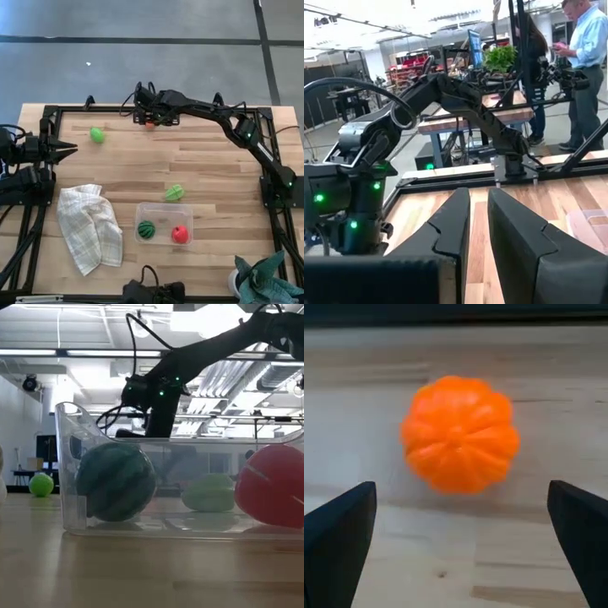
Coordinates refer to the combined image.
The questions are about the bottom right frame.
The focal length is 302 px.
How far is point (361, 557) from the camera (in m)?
0.091
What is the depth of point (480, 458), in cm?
11.9
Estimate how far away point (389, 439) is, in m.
0.165
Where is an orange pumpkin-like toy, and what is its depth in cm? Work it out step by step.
Position in the image: (459, 434)
Edge pixels: (400, 435), (518, 435)
Size in pixels = 518 - 400 = 118 px
Real size ≈ 5.0 cm
Distance = focal length × real size / size in pixels = 302 × 5.0 / 118 = 12.8 cm
